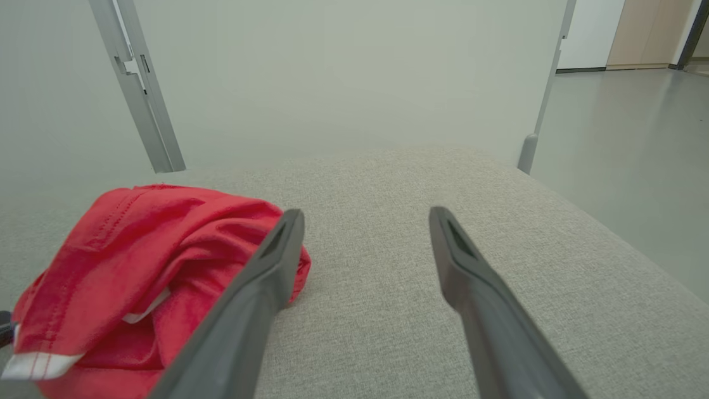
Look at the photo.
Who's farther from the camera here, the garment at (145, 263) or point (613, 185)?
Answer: Point (613, 185)
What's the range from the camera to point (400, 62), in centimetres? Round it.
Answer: 73cm
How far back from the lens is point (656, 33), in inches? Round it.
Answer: 111in
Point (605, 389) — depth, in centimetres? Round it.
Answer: 19cm
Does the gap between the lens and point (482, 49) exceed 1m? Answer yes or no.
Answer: No
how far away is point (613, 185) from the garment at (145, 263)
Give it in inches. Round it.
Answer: 67in
